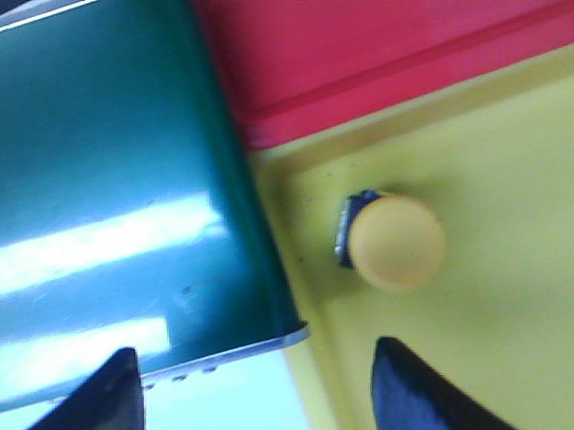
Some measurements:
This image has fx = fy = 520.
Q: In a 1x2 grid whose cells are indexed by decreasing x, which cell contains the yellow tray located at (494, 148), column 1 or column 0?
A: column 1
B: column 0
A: B
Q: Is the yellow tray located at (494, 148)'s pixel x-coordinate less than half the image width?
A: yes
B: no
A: B
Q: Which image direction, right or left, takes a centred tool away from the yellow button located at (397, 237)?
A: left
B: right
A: A
